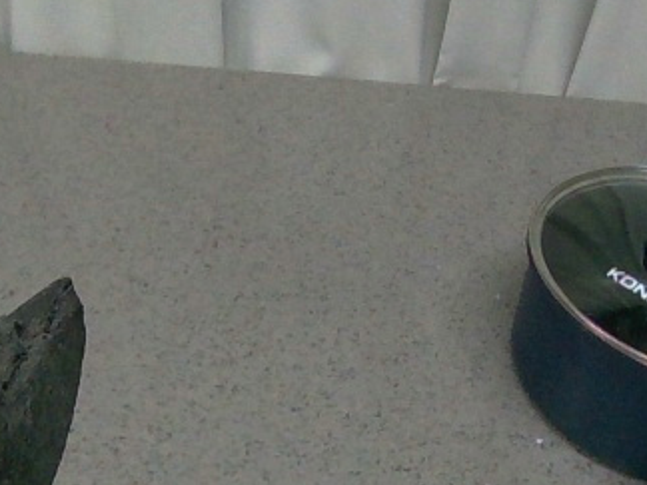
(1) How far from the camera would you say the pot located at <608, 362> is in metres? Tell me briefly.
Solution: I'd say 0.376 meters.
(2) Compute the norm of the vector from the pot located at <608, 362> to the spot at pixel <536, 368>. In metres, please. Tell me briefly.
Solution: It's about 0.060 meters.
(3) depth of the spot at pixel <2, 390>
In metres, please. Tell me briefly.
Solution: Depth: 0.080 meters.
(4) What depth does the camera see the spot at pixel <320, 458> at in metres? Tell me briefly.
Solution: Around 0.415 meters.
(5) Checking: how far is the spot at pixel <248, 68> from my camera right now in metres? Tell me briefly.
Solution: Somewhere near 0.746 meters.
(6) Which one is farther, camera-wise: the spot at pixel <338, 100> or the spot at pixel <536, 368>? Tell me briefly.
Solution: The spot at pixel <338, 100> is farther.
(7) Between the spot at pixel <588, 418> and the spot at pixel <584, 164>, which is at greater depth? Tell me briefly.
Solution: My answer is the spot at pixel <584, 164>.
